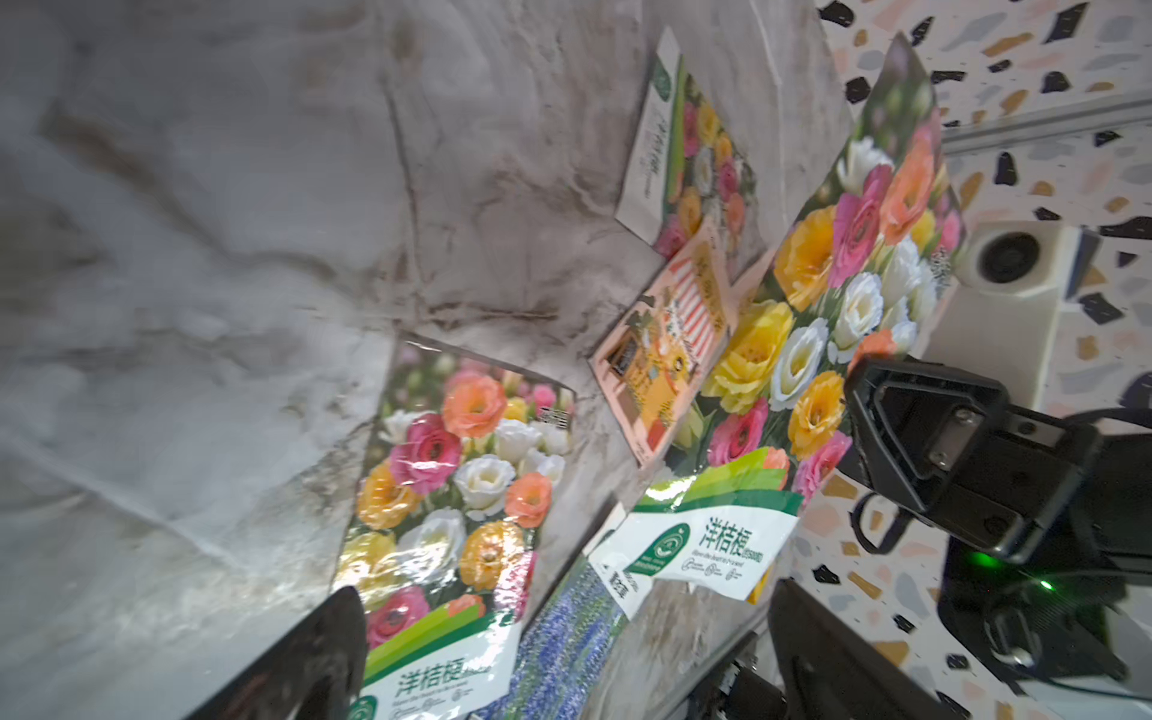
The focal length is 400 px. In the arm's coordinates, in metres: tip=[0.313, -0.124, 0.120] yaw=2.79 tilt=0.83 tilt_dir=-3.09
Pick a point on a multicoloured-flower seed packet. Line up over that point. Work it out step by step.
Multicoloured-flower seed packet: at (470, 443)
Where the gripper would land: (388, 471)
Gap right in the image: about 0.038 m
Gap up in the image: about 0.002 m
Image right, in the arm's axes = (cos(yaw), sin(yaw)) = (cos(2.79), sin(2.79)) = (-0.939, 0.344)
Image up, in the arm's axes = (-sin(yaw), cos(yaw)) = (-0.344, -0.939)
Move = gap right * image right + gap up * image up = 0.038 * (-0.939, 0.344) + 0.002 * (-0.344, -0.939) = (-0.036, 0.011) m
Goal = tip + move = (0.313, -0.124) + (-0.036, 0.011) = (0.277, -0.113) m
Distance to move = sqrt((-0.036)^2 + 0.011^2) = 0.038 m
Lined up to begin with (within 0.02 m)? 0.038 >= 0.02, so no
